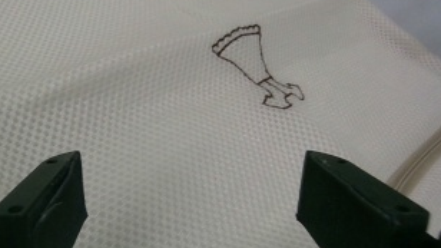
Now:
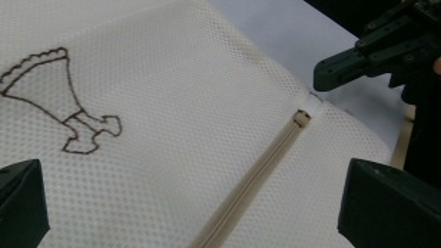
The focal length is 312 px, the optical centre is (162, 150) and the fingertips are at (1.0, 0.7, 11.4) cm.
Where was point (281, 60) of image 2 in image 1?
out of view
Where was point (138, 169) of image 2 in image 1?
[323, 129]
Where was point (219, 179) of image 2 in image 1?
[393, 149]
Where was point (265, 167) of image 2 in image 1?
[434, 148]
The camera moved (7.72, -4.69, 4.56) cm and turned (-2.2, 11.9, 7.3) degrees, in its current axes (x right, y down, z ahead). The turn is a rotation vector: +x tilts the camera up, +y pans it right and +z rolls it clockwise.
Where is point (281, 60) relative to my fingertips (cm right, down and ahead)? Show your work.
In image 1: out of view, so can't triangulate
Estimated depth ≈ 31.9 cm
Right of the camera ≈ 12.3 cm
Down from the camera ≈ -9.3 cm
Offset = (right, down, depth) - fingertips = (12.3, -9.3, 31.9) - (1.0, 0.7, 11.4) = (11.3, -10.0, 20.5) cm
Between the fingers? no
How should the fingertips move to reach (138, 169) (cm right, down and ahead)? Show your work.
In image 1: (323, 129)
Lens distortion: small
Without the rotation = (323, 129) rotated by (2.2, -11.9, -7.3) degrees = (244, 104)
Disparity in x = 244 - 138 = 106 px
Pixels from centre = 244 - 162 = 82 px
Depth = (focal length · move right - pixels from centre · move ahead) / disparity = (312 · 7.72 - 82 · 4.56) / 106 = (2408.64 - 373.92) / 106 = 2034.72 / 106 = 19.2 cm
Right of the camera = (x - centre x) · depth / focal length = (138 - 162) · 19.2 / 312 = -1.5 cm
Down from the camera = (y - centre y) · depth / focal length = (169 - 150) · 19.2 / 312 = 1.2 cm
Offset = (right, down, depth) - fingertips = (-1.5, 1.2, 19.2) - (1.0, 0.7, 11.4) = (-2.5, 0.5, 7.8) cm
Between the fingers? no
